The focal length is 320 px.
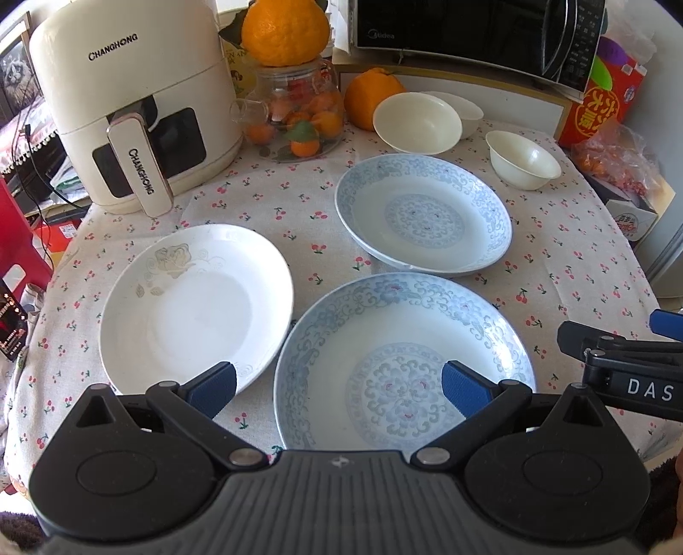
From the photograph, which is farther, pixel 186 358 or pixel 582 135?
pixel 582 135

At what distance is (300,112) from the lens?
0.340 metres

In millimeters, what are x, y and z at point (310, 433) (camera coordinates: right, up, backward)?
(-18, -91, -185)

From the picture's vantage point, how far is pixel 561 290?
26.4 cm

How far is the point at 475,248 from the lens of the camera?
28.4cm

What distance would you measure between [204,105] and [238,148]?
0.095 m

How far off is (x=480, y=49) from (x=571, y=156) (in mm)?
434

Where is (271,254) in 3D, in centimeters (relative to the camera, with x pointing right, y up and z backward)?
(-5.4, 2.8, -25.2)

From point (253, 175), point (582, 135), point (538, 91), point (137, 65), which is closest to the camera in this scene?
point (137, 65)

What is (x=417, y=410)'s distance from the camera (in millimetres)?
198

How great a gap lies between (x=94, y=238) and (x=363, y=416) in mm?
377

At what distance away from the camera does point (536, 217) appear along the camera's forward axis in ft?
1.074

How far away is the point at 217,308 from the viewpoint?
250mm

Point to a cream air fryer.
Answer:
(132, 111)

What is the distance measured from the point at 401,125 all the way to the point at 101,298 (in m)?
0.415

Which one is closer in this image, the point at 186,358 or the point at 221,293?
the point at 186,358

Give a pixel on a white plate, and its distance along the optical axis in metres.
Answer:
(197, 305), 0.251 metres

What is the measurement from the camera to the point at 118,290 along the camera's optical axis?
0.236 metres

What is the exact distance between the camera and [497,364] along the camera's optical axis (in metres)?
0.209
